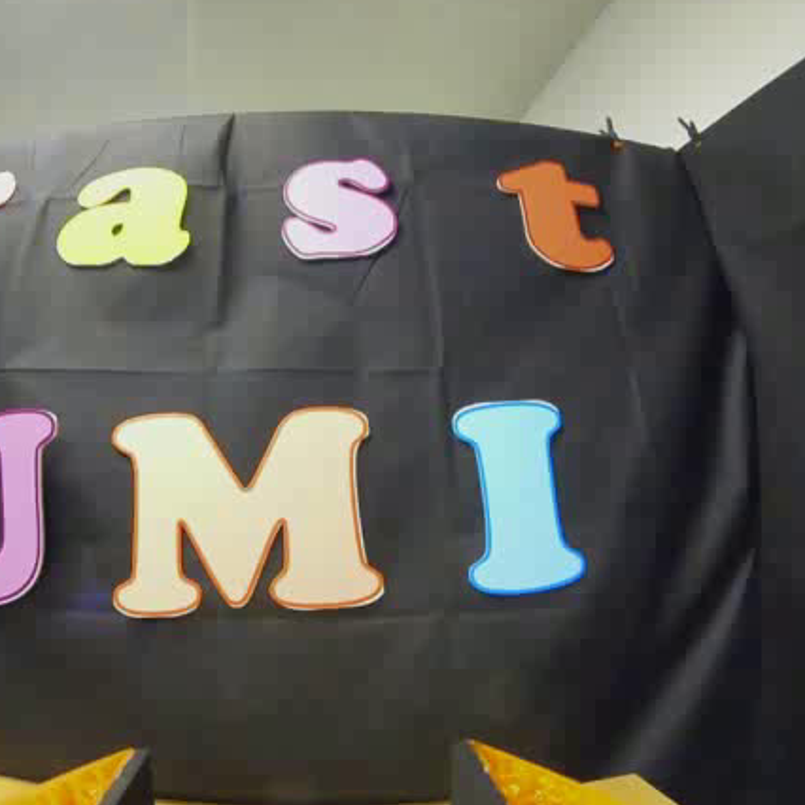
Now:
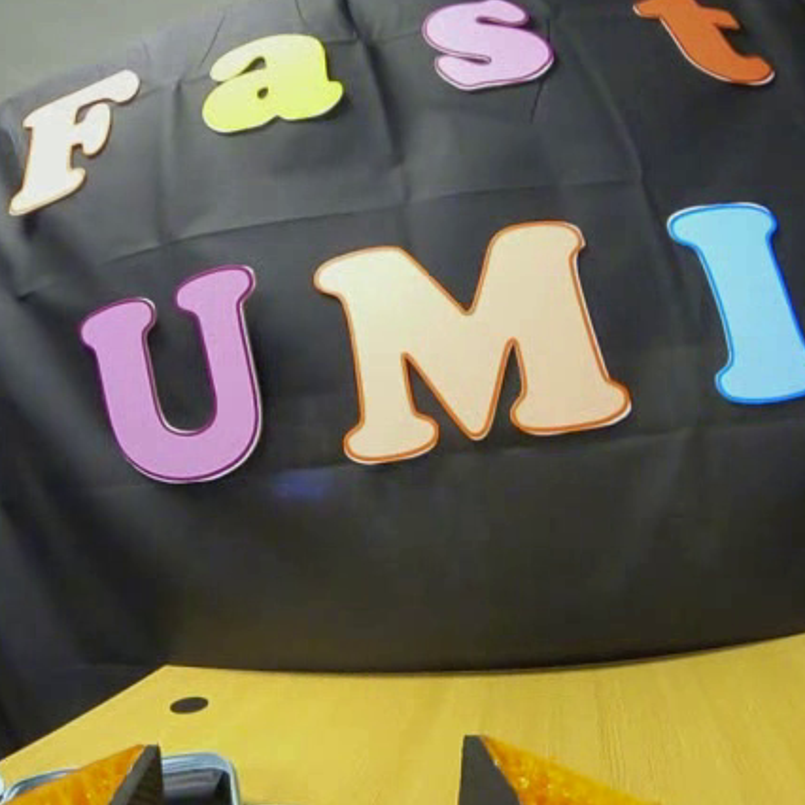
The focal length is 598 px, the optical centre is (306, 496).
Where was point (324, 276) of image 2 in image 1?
[122, 434]
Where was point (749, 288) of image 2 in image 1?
[517, 486]
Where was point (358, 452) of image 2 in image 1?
[125, 605]
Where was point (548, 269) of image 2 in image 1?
[329, 455]
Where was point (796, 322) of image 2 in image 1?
[558, 520]
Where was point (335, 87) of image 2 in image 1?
[183, 237]
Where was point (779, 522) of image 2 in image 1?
[521, 695]
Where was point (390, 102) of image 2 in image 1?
[229, 261]
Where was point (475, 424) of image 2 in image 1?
[236, 593]
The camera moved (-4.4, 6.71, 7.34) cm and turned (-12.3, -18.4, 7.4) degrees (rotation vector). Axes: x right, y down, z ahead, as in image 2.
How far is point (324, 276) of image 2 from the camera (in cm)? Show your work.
Same point in image 1: (122, 434)
Lens distortion: too large to triangulate
Estimated depth ~ 76.3 cm
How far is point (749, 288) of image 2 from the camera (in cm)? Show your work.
Same point in image 1: (517, 486)
Lens distortion: too large to triangulate
Estimated depth ~ 58.4 cm
